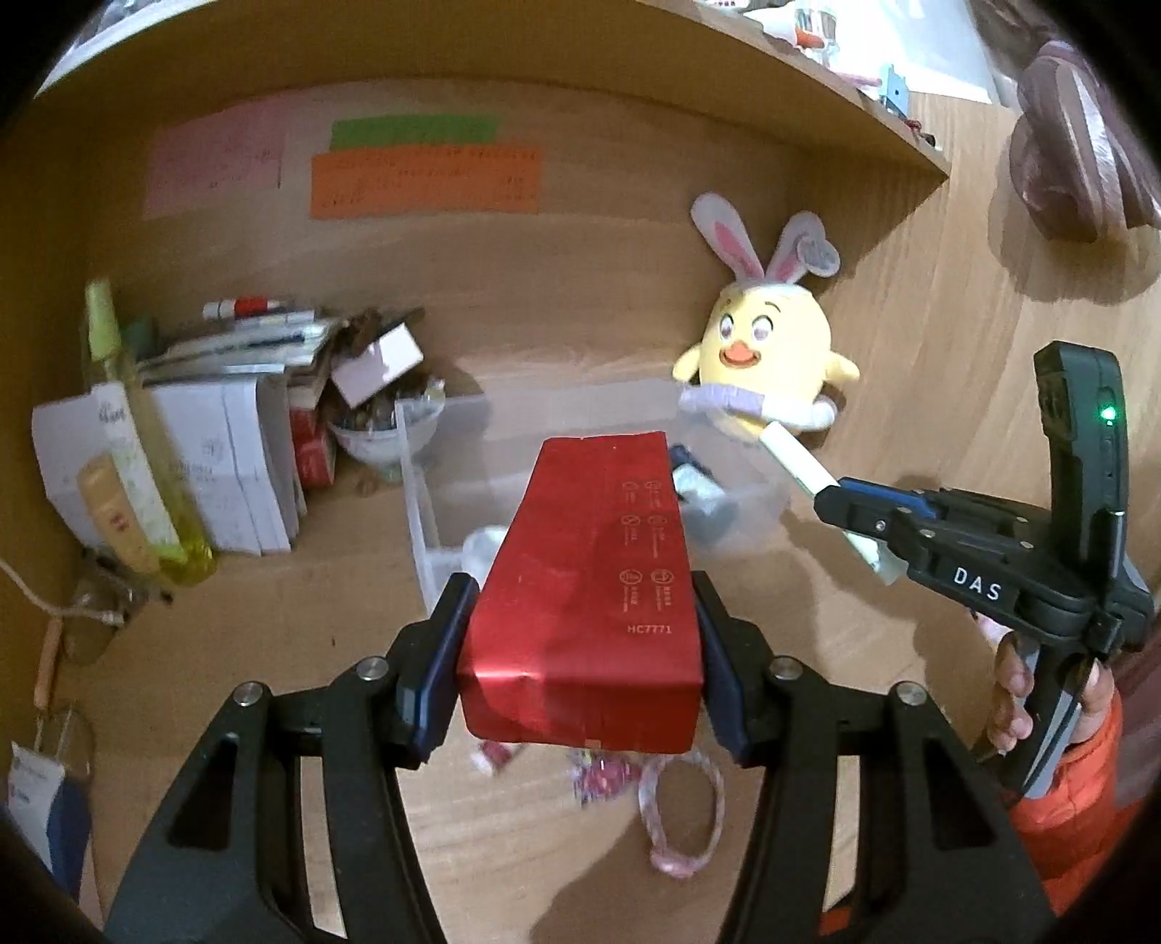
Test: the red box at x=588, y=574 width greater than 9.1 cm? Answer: no
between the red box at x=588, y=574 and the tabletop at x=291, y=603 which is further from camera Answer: The tabletop is the farther one.
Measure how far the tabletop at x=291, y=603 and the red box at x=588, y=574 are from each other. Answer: Approximately 23.8 cm.
